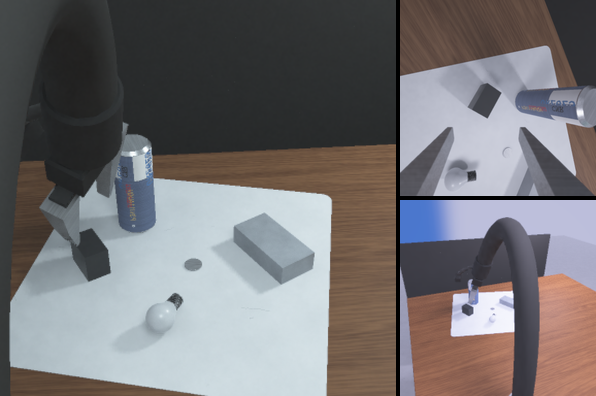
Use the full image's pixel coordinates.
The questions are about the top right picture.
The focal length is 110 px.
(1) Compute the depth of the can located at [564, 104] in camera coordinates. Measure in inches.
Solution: It's about 6.1 inches away.
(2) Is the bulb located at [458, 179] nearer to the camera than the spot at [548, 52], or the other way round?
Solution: The bulb located at [458, 179] is closer.
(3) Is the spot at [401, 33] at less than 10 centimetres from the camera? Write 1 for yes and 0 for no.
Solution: 0
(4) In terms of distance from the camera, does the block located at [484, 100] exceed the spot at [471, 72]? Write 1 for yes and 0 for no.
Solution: 0
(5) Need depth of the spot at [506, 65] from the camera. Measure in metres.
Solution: The camera is 0.249 metres from the spot at [506, 65].
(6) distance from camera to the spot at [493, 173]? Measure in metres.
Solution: Roughly 0.240 metres.
